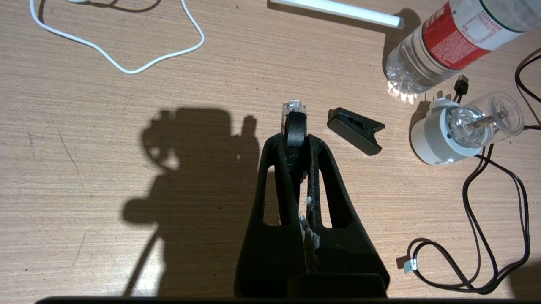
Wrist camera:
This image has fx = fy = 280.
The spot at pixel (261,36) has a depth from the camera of 299 millimetres.
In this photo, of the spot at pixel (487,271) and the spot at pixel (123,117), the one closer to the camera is the spot at pixel (123,117).
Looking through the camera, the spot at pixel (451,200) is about 306 millimetres away.
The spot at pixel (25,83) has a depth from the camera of 231 millimetres.
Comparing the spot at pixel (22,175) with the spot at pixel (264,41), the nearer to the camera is the spot at pixel (22,175).
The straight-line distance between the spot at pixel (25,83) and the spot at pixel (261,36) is 219 millimetres.
